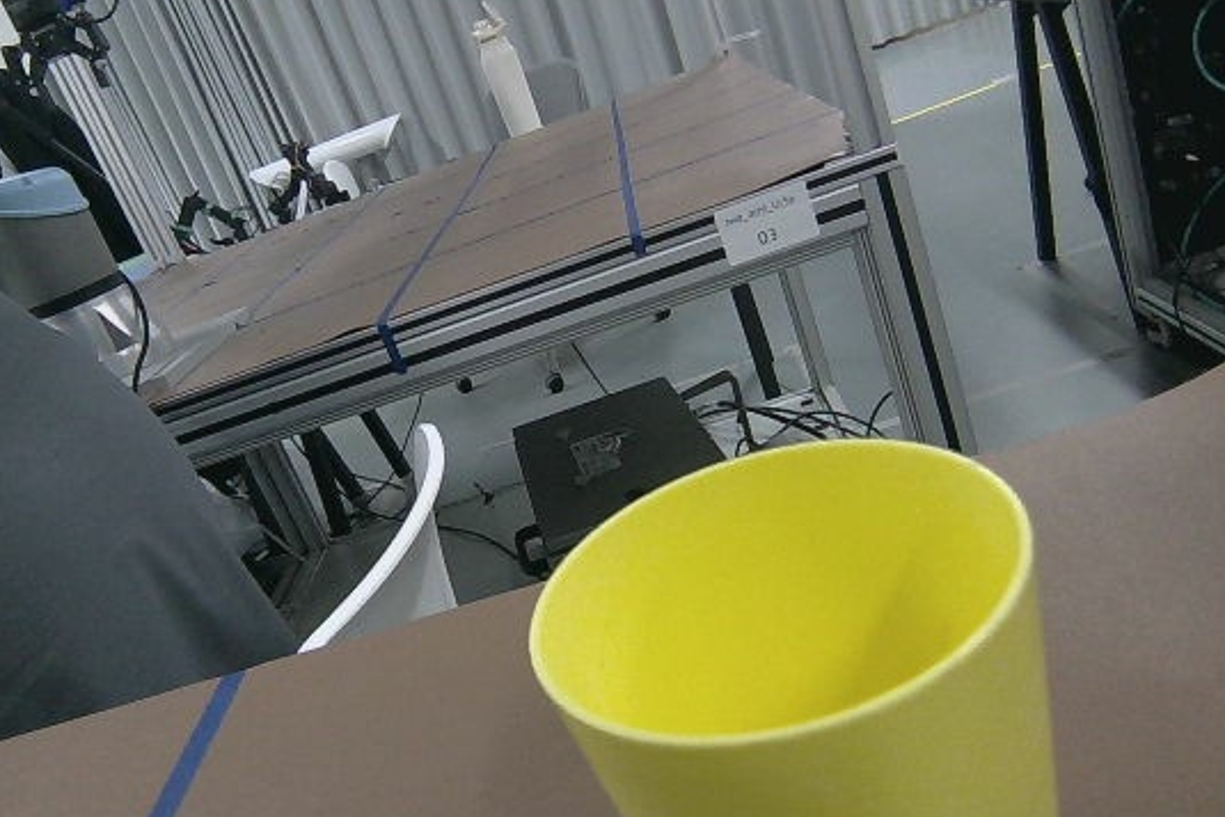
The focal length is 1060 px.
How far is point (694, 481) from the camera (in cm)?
19.8
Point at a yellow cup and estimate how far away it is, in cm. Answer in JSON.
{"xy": [788, 655], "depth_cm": 20.4}
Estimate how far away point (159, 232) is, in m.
2.213
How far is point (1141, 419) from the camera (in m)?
0.322
